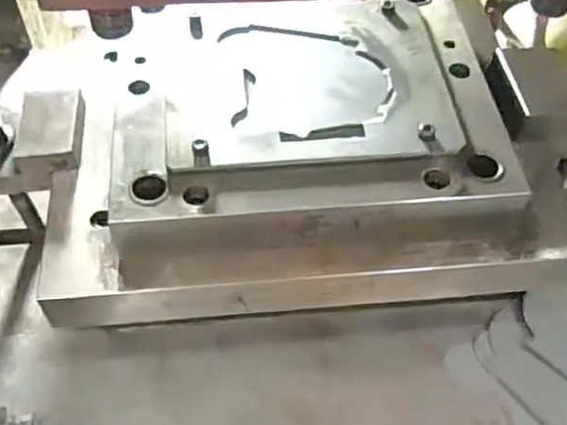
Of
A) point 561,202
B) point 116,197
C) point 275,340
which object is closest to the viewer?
point 116,197

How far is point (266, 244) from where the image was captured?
1.686 feet

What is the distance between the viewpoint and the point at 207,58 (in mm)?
584

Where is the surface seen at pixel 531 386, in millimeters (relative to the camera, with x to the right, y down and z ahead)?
(226, 159, 611)

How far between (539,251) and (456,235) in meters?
0.071

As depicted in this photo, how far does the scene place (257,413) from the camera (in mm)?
592

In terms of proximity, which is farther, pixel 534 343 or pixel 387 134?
pixel 534 343

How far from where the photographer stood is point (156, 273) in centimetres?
51.1

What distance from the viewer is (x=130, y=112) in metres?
0.552

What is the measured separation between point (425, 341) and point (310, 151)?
23.3cm

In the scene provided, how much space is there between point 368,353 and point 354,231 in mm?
157

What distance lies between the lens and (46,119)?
1.899 ft

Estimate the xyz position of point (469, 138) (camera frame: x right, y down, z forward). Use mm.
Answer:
(149, -59, 539)

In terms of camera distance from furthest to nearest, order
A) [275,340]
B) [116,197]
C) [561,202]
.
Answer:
[275,340] > [561,202] > [116,197]

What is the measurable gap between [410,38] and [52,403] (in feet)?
1.505

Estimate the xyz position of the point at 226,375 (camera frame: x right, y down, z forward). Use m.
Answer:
(-0.052, 0.148, 0.605)

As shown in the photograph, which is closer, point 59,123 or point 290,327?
point 59,123

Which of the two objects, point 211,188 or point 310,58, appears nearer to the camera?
point 211,188

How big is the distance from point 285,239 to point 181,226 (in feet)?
0.269

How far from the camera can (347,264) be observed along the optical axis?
0.539m

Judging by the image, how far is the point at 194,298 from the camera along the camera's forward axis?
524mm

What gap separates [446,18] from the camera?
2.073 feet
